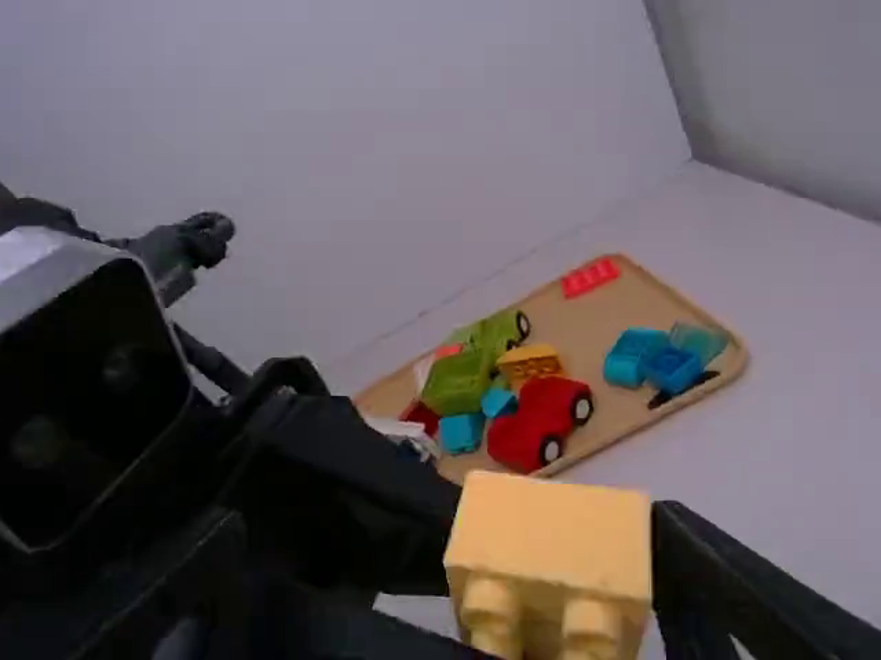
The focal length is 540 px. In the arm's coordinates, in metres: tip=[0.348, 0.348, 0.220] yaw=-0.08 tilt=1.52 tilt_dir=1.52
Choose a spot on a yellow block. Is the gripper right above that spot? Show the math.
Yellow block: pixel (545, 560)
Where the gripper would land: below the picture
Error right in the picture: about 0.017 m
Error up in the picture: about -0.010 m, ignoring height (the point only appears above the landing spot because of the viewpoint)
Picture right, in the arm's axes = (cos(yaw), sin(yaw)) = (cos(-0.08), sin(-0.08)) = (0.997, -0.080)
Picture up, in the arm's axes = (-sin(yaw), cos(yaw)) = (0.080, 0.997)
Move = error right * picture right + error up * picture up = 0.017 * (0.997, -0.080) + (-0.010) * (0.080, 0.997) = (0.016, -0.011) m
New position = tip + move = (0.348, 0.348) + (0.016, -0.011) = (0.364, 0.337) m
Distance to move = sqrt(0.016^2 + (-0.011)^2) = 0.019 m
Lined up (within 0.02 m)? 0.019 < 0.02, so yes
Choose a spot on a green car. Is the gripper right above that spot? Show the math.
Green car: pixel (460, 377)
Where the gripper would land: below the picture
Error right in the picture: about -0.093 m
Error up in the picture: about 0.386 m
Picture right, in the arm's axes = (cos(yaw), sin(yaw)) = (cos(-0.08), sin(-0.08)) = (0.997, -0.080)
Picture up, in the arm's axes = (-sin(yaw), cos(yaw)) = (0.080, 0.997)
Move = error right * picture right + error up * picture up = -0.093 * (0.997, -0.080) + 0.386 * (0.080, 0.997) = (-0.062, 0.392) m
New position = tip + move = (0.348, 0.348) + (-0.062, 0.392) = (0.286, 0.740) m
Distance to move = sqrt((-0.062)^2 + 0.392^2) = 0.397 m
Lined up (within 0.02 m)? 0.397 >= 0.02, so no
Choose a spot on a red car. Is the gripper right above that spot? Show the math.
Red car: pixel (525, 440)
Where the gripper would land: below the picture
Error right in the picture: about -0.044 m
Error up in the picture: about 0.274 m
Picture right, in the arm's axes = (cos(yaw), sin(yaw)) = (cos(-0.08), sin(-0.08)) = (0.997, -0.080)
Picture up, in the arm's axes = (-sin(yaw), cos(yaw)) = (0.080, 0.997)
Move = error right * picture right + error up * picture up = -0.044 * (0.997, -0.080) + 0.274 * (0.080, 0.997) = (-0.022, 0.277) m
New position = tip + move = (0.348, 0.348) + (-0.022, 0.277) = (0.326, 0.625) m
Distance to move = sqrt((-0.022)^2 + 0.277^2) = 0.278 m
Lined up (within 0.02 m)? 0.278 >= 0.02, so no
